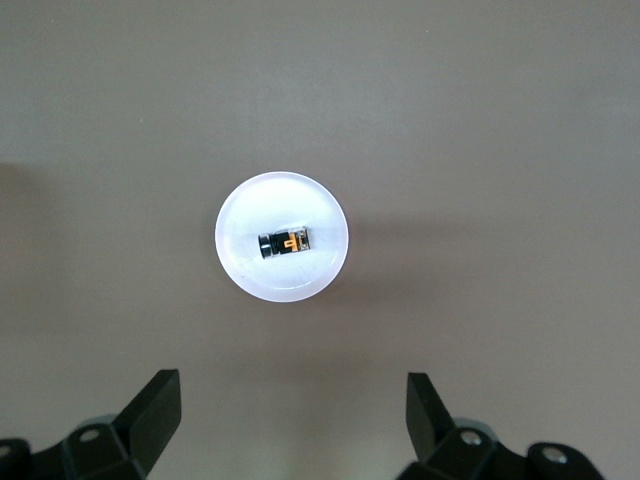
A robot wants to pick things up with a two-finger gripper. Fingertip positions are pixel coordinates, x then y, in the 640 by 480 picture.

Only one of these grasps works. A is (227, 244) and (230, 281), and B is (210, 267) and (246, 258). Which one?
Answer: B

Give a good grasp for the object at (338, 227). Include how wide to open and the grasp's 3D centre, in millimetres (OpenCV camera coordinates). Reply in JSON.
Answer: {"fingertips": [[308, 270], [324, 297]], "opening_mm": 47, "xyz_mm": [-9, 61, 564]}

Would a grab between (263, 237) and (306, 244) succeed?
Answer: No

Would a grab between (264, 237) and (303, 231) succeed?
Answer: No

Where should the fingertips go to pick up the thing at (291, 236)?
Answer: [[281, 223], [290, 257]]

